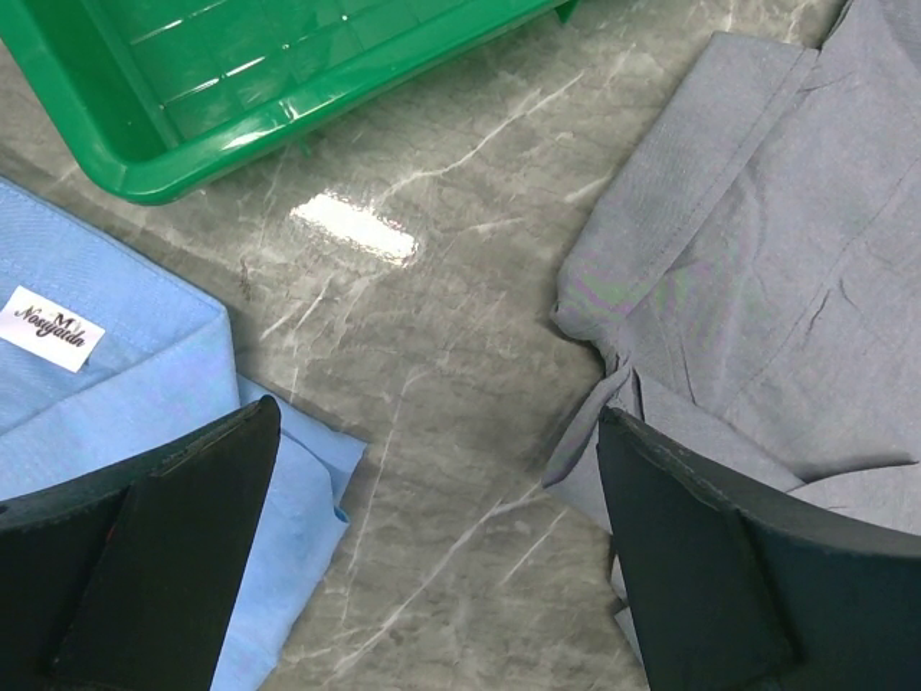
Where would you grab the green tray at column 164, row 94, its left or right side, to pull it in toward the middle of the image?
Right
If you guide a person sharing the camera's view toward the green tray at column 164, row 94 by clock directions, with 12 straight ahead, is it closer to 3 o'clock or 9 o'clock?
9 o'clock
